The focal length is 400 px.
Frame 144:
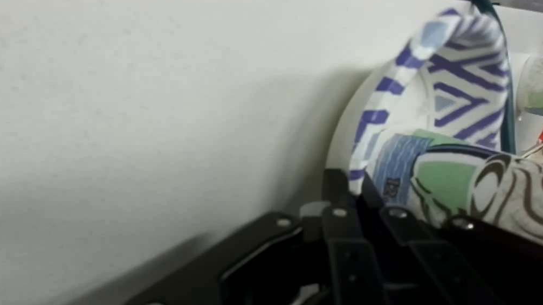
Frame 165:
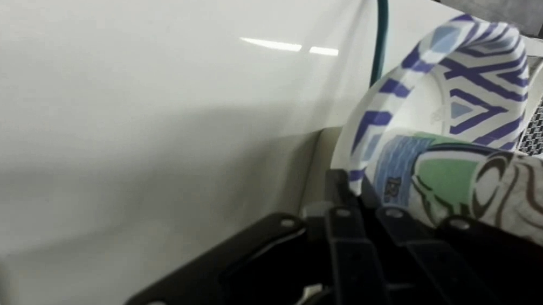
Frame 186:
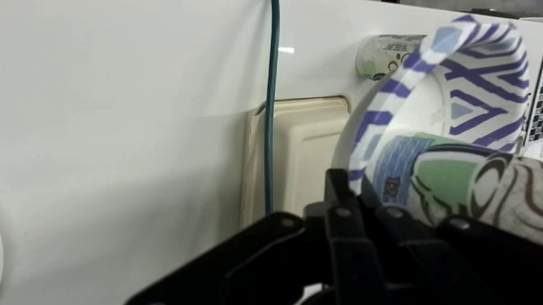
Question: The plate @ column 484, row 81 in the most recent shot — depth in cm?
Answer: 21.1 cm.

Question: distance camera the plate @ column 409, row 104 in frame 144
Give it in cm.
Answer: 22.3 cm.

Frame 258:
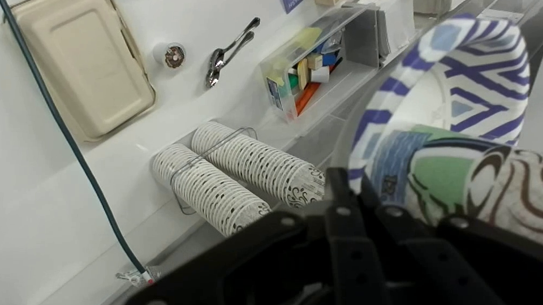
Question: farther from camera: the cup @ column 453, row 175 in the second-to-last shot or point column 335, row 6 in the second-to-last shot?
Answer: Point column 335, row 6 in the second-to-last shot.

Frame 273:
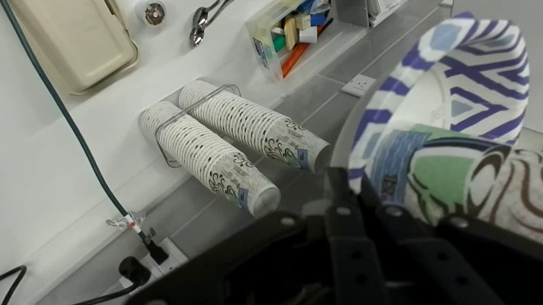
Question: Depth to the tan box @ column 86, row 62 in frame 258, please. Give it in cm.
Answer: 58.1 cm.

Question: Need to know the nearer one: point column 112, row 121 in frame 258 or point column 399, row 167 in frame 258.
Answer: Point column 399, row 167 in frame 258.

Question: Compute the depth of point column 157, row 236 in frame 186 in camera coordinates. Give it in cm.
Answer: 43.2 cm.

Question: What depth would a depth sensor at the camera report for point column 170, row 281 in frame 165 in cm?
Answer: 9.4 cm.

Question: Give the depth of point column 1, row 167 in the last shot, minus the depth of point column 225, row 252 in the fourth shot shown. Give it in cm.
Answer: 60.9 cm.

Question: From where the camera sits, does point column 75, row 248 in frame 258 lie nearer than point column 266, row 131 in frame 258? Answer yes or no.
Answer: Yes.

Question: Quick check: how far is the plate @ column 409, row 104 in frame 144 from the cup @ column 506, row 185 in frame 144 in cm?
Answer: 8.3 cm.

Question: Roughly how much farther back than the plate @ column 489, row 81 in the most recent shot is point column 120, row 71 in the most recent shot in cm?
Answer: 52.9 cm.

